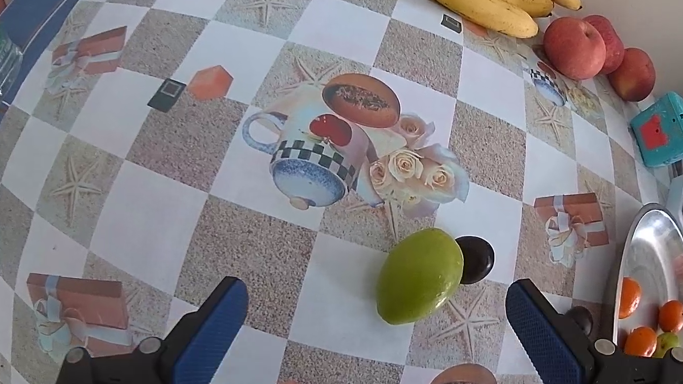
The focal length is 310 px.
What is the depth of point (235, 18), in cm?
19.6
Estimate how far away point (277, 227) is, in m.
0.163
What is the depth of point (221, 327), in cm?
8.4
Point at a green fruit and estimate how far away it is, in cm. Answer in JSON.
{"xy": [420, 273], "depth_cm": 14.1}
